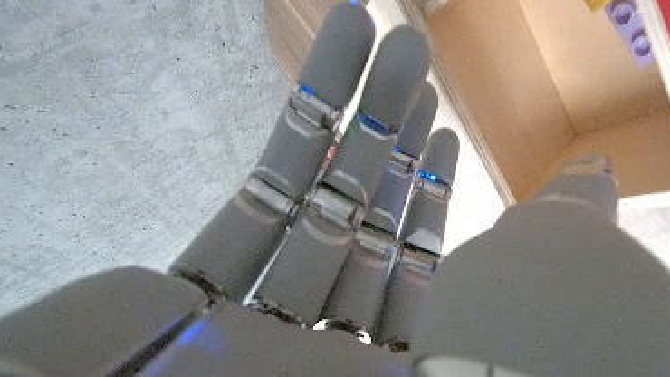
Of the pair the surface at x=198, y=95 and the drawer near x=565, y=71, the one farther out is the surface at x=198, y=95.
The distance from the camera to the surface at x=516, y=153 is 219 mm.
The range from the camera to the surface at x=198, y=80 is 693 mm.
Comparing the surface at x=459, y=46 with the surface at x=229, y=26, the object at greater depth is the surface at x=229, y=26.
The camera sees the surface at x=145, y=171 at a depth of 786 mm.
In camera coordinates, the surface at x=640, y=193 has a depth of 147 mm.
